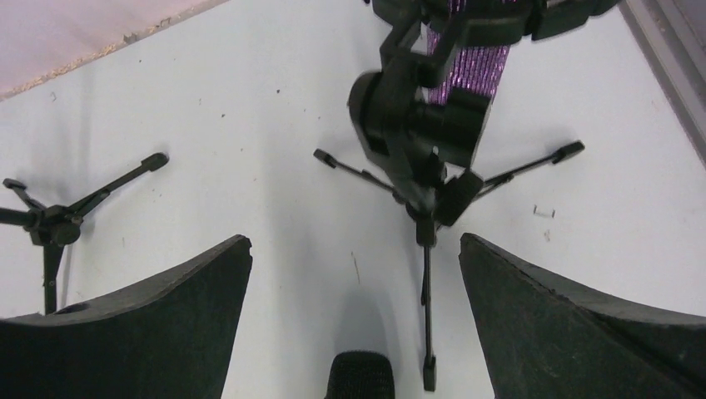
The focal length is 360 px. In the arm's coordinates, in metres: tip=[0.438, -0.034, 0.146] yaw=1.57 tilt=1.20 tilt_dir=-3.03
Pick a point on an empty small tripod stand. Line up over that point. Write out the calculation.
Empty small tripod stand: at (50, 224)
Spot straight below the gripper: (405, 272)
Offset right in the image: about -0.323 m
Offset up in the image: about 0.049 m
Image right, in the arm's axes = (cos(yaw), sin(yaw)) = (cos(1.57), sin(1.57)) = (0.001, 1.000)
Image up, in the arm's axes = (-sin(yaw), cos(yaw)) = (-1.000, 0.001)
Move = offset right * image right + offset up * image up = -0.323 * (0.001, 1.000) + 0.049 * (-1.000, 0.001) = (-0.049, -0.323) m
Goal = tip + move = (0.438, -0.034) + (-0.049, -0.323) = (0.389, -0.357) m
Distance to move = sqrt((-0.049)^2 + (-0.323)^2) = 0.327 m
Already lined up (within 0.02 m)? 0.327 >= 0.02, so no
